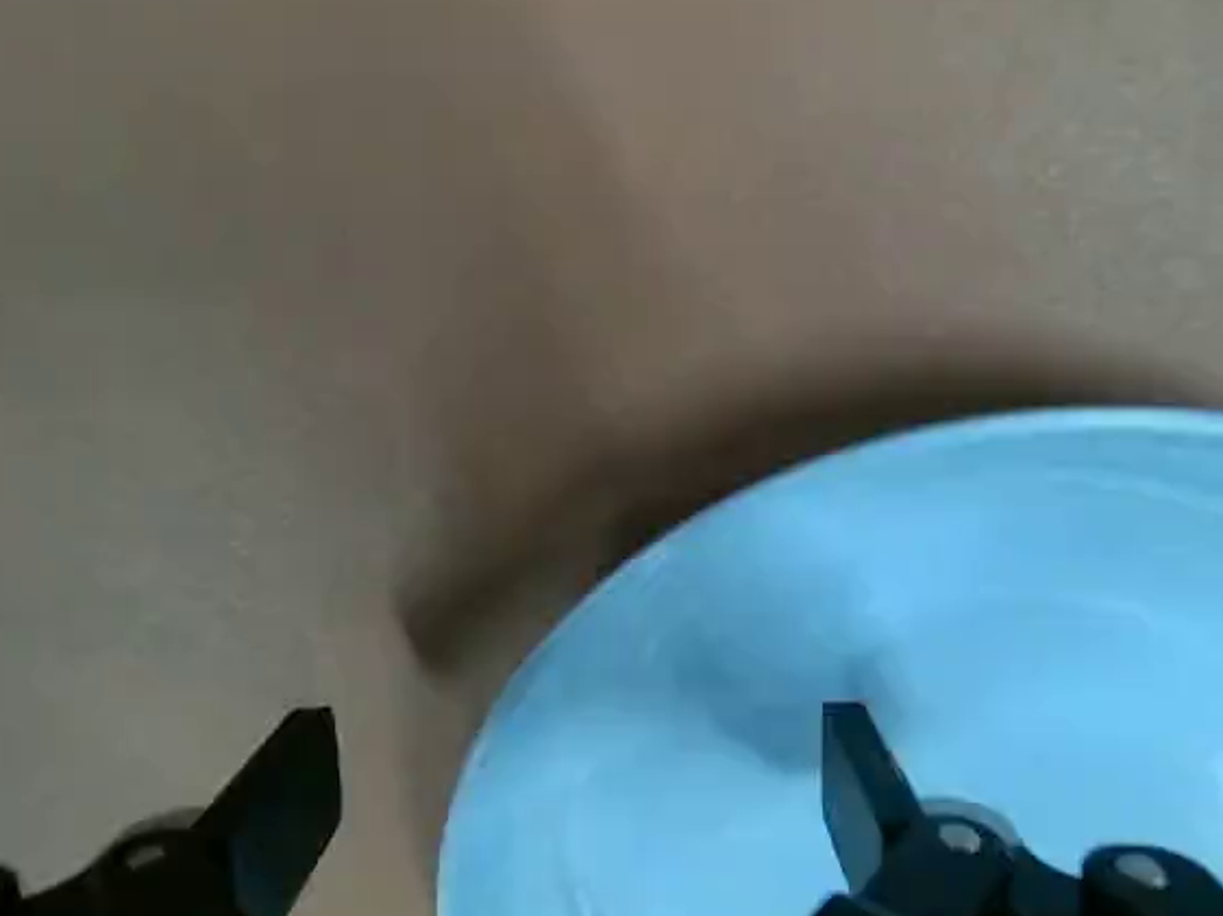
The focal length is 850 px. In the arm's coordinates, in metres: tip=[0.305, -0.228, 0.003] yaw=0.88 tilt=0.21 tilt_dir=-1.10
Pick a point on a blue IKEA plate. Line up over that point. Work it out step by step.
Blue IKEA plate: at (1069, 603)
Spot straight below the gripper: (587, 718)
Error right in the image ≈ 0.079 m
Error up in the image ≈ 0.029 m
Image right, in the arm's axes = (cos(yaw), sin(yaw)) = (cos(0.88), sin(0.88)) = (0.637, 0.771)
Image up, in the arm's axes = (-sin(yaw), cos(yaw)) = (-0.771, 0.637)
Move = error right · image right + error up · image up = 0.079 · (0.637, 0.771) + 0.029 · (-0.771, 0.637) = (0.028, 0.079) m
New position = tip + move = (0.305, -0.228) + (0.028, 0.079) = (0.333, -0.149) m
Distance to move = √(0.028² + 0.079²) = 0.084 m
Lined up to begin with (within 0.02 m)? 0.084 ≥ 0.02, so no
